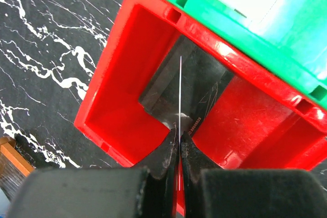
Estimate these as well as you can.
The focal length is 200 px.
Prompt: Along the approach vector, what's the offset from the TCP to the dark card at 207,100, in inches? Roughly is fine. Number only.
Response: 2

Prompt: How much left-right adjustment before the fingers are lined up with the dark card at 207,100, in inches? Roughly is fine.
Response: right 1

